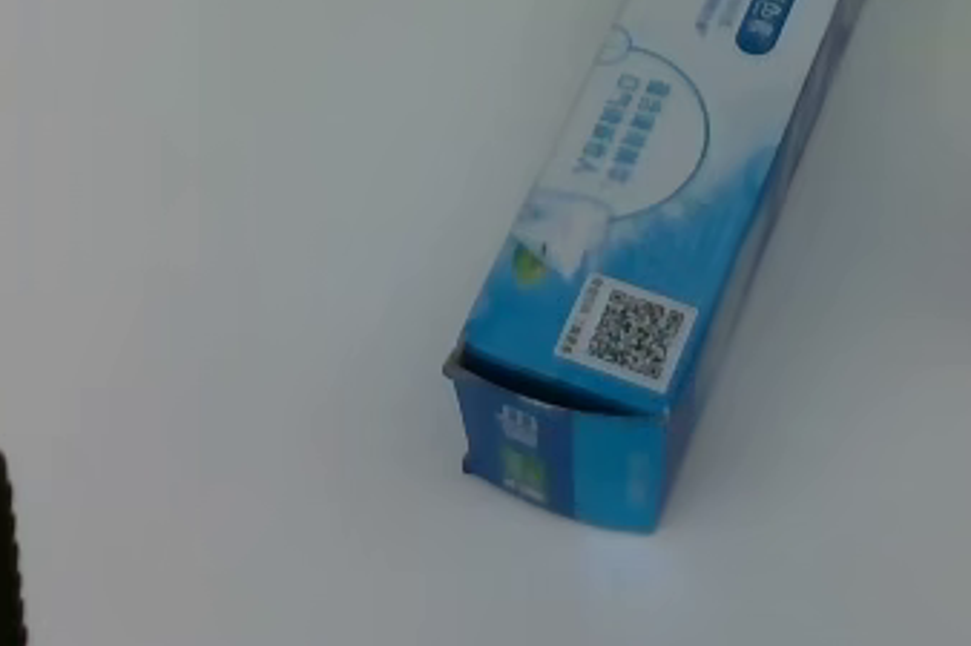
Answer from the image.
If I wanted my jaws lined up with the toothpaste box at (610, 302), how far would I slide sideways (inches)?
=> From here, 0.5 inches right.
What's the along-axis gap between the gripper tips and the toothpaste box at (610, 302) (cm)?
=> 17.3 centimetres from the fingertips.
